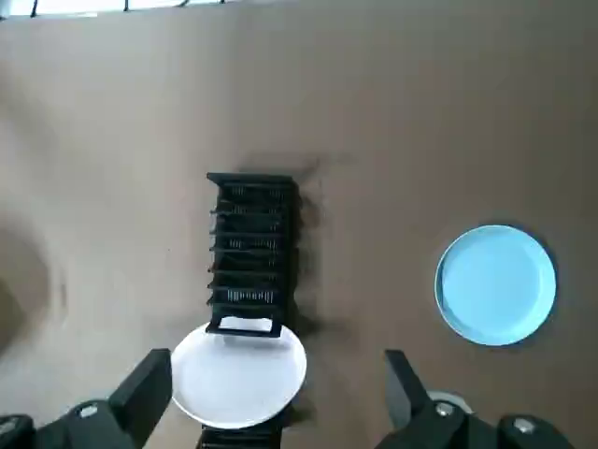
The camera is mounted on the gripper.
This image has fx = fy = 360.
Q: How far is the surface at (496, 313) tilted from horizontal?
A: 1 degree
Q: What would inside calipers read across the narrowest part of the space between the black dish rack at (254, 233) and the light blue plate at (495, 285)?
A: 22 cm
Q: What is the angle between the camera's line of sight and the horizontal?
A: 88 degrees
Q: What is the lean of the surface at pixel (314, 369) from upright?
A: 90 degrees
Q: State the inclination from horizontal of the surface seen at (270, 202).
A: 2 degrees
